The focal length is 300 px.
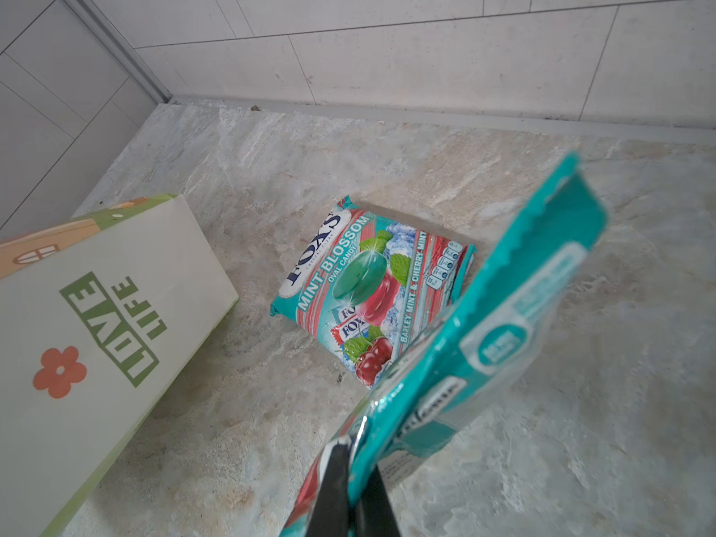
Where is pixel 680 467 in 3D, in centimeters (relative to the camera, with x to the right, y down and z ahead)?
(18.1, 10.4, 16.6)

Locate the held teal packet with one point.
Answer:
(495, 334)

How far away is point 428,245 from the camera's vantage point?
26.1cm

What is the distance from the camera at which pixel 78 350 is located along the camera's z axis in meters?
0.172

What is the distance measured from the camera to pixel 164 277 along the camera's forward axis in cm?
24.1

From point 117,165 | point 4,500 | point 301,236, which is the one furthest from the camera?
point 117,165

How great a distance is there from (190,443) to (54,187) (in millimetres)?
576

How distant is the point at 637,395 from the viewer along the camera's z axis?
18.5cm

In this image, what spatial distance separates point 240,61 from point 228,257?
272mm

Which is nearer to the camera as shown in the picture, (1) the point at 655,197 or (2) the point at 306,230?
(1) the point at 655,197

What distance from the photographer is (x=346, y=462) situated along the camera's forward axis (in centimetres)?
7.9

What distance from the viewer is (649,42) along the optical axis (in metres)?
0.239

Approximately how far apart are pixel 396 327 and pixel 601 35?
262mm

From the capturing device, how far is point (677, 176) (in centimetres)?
23.9

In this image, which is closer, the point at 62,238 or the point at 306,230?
the point at 62,238

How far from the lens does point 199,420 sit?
0.908 ft

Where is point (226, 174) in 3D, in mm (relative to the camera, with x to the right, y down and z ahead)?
(-187, -122, 432)

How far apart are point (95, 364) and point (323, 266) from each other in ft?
0.546
